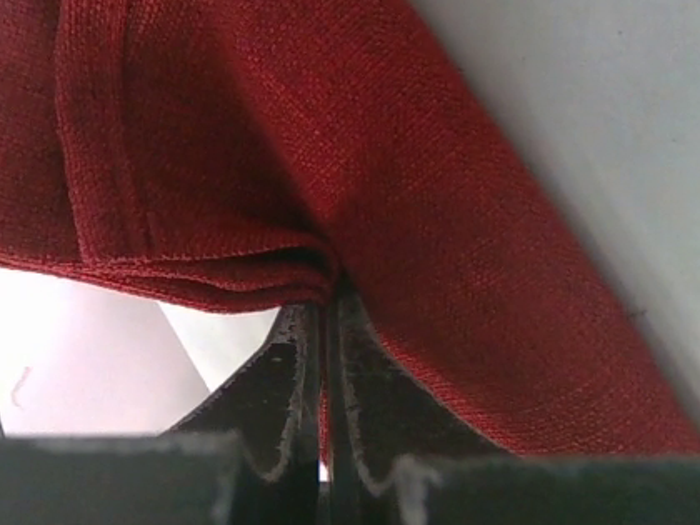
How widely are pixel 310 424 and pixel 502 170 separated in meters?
0.053

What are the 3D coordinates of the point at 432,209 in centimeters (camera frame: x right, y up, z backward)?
(1.3, 0.9, -11.8)

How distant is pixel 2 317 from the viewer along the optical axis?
550 millimetres

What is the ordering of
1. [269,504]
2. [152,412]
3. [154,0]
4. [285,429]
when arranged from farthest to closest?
[152,412], [154,0], [285,429], [269,504]

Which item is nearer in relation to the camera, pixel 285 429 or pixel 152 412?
pixel 285 429

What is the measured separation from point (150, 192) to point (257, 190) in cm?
1.8

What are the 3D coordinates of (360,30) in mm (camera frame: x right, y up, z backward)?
(2, 36, -111)

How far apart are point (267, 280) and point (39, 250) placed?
4.1 centimetres

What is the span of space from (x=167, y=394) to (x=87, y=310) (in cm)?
10.9

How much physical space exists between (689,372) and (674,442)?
0.013 metres

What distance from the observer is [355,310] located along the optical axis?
0.128 metres

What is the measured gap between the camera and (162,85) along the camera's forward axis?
0.117 m

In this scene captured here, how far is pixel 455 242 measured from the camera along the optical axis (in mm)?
118

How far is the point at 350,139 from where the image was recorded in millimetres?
116

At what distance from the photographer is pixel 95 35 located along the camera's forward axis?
0.113 metres

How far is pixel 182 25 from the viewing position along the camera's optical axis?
11.3 cm

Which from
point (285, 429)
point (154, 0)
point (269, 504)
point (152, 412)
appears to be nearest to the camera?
point (269, 504)

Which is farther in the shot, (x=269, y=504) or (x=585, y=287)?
(x=585, y=287)

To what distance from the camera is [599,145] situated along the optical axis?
0.104 m

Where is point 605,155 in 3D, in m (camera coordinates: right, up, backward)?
(0.037, 0.015, -0.104)

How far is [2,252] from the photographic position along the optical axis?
12.5 cm
